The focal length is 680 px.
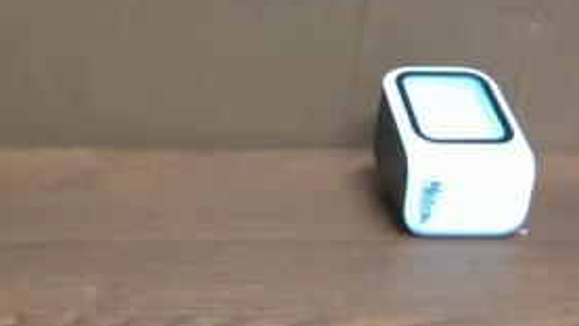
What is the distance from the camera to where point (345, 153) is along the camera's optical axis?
0.638 metres

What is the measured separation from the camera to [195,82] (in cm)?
60.8

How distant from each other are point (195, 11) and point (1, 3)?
164 mm

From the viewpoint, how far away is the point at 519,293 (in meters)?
0.452

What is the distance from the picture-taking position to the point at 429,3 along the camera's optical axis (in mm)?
612

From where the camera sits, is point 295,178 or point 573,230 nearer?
point 573,230

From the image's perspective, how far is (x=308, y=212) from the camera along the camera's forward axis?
1.733 feet

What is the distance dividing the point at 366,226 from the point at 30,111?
0.314 meters

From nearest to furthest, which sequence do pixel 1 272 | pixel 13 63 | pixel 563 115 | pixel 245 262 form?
pixel 1 272 → pixel 245 262 → pixel 13 63 → pixel 563 115

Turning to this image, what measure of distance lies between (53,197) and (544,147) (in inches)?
17.80

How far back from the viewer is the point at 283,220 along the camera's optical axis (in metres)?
0.511

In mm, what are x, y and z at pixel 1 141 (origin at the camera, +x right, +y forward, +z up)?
(-266, 599, 22)

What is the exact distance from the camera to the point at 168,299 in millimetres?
406

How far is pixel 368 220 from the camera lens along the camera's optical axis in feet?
1.715

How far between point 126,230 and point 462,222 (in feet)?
0.782

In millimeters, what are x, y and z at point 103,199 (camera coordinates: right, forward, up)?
(-145, 516, -28)

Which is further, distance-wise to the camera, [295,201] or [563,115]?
[563,115]

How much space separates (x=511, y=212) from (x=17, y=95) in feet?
1.358

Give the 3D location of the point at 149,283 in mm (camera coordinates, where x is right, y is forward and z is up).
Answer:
(-89, 420, -76)

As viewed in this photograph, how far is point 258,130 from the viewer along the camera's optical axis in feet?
2.084

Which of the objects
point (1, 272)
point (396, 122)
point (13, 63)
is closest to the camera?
point (1, 272)

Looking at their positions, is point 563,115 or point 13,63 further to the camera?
point 563,115

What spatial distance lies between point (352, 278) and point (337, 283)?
12 millimetres
